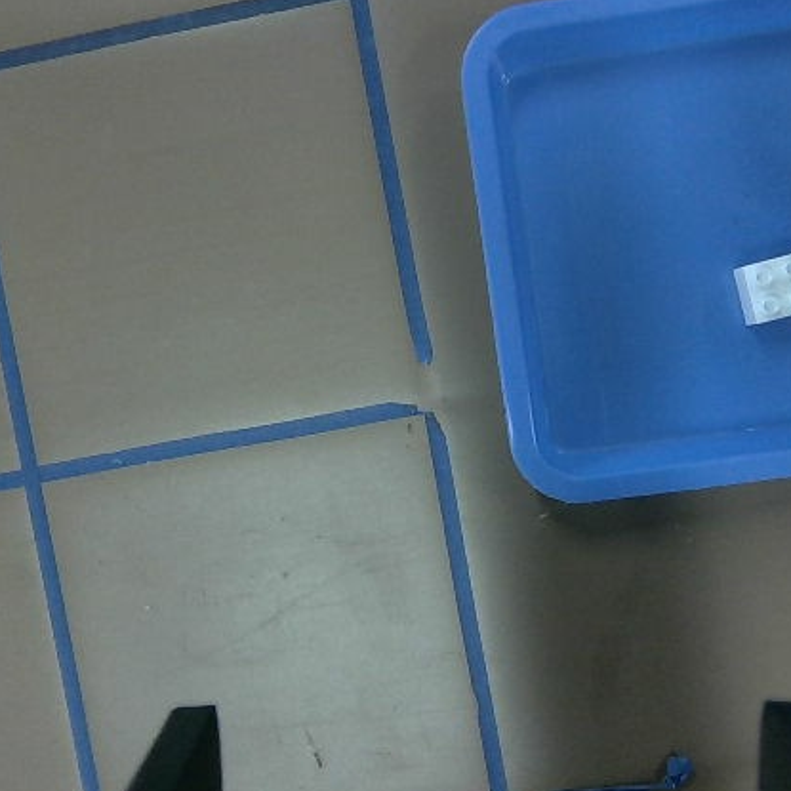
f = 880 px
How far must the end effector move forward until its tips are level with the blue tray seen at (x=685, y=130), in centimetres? 35.1 cm.
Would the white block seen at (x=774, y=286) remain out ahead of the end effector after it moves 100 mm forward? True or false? True.
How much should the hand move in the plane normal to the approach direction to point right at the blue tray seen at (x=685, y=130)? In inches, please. 5.2 in right, 6.7 in up.
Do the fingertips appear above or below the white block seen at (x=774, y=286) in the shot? Below.
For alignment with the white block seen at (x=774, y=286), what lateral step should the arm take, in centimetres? 17.5 cm right.
